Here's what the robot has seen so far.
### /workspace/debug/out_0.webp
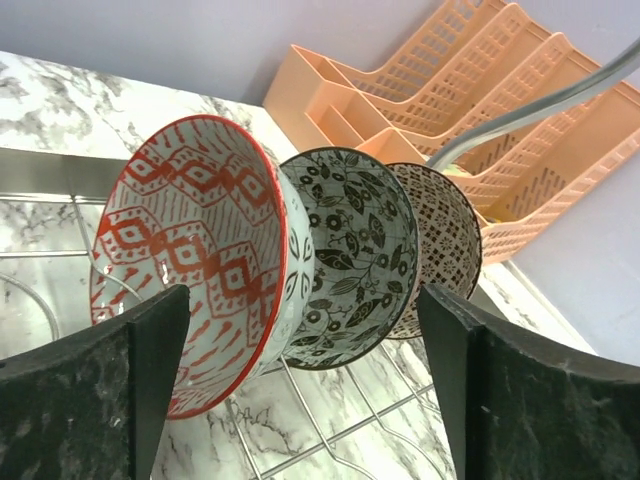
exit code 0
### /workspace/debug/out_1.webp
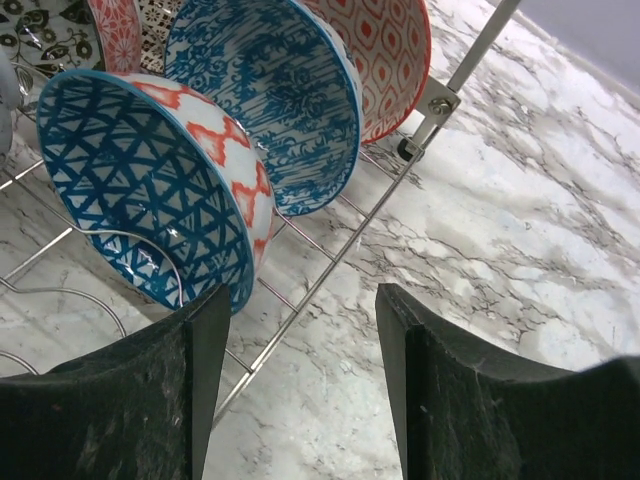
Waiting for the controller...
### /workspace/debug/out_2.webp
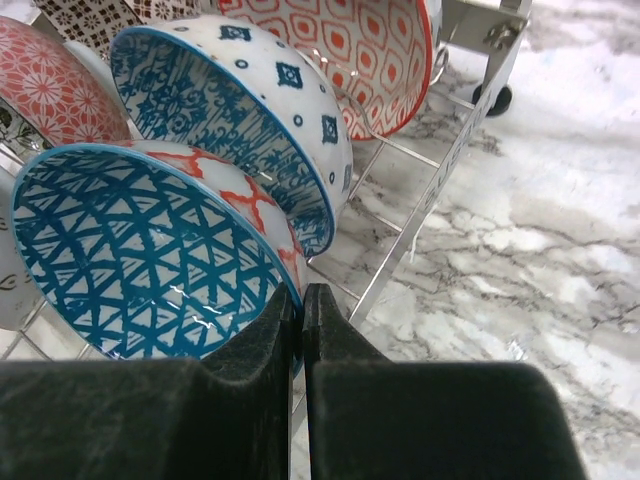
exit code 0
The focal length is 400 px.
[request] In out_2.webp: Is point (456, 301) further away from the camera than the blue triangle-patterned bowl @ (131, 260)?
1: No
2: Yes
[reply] 2
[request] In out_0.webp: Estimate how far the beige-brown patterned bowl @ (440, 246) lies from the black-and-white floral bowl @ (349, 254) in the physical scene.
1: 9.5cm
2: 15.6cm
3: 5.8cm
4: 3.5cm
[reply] 3
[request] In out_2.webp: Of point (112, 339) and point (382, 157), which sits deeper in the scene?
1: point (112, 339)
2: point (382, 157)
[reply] 2
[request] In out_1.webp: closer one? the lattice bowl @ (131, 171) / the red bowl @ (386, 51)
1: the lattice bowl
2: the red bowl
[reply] 1
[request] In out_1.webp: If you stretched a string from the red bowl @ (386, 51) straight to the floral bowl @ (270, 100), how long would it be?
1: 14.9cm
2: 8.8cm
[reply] 2
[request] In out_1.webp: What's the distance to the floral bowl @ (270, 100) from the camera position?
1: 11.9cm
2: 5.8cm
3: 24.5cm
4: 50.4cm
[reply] 3
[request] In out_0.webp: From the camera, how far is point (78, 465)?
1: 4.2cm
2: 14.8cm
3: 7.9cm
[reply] 3
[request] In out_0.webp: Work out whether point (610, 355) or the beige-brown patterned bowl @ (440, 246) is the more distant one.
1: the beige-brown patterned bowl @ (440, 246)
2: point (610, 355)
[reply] 2
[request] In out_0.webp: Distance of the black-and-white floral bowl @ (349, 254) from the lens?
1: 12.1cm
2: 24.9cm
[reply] 2
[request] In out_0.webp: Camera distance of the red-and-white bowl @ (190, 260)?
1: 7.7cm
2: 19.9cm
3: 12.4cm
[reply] 2
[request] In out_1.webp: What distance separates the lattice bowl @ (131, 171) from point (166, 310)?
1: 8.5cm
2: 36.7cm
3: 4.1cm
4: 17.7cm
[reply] 1
